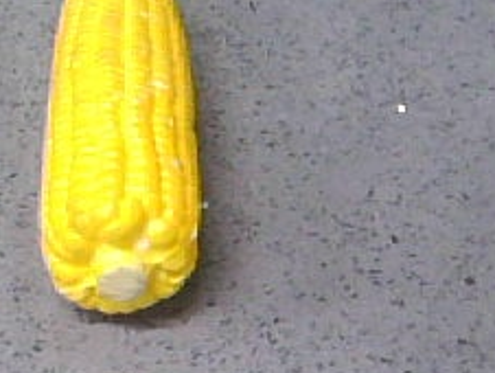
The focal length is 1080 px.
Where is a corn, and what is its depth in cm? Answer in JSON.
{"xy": [121, 176], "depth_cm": 30.0}
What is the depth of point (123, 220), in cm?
29.5
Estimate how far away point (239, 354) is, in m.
0.32
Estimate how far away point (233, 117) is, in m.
0.39
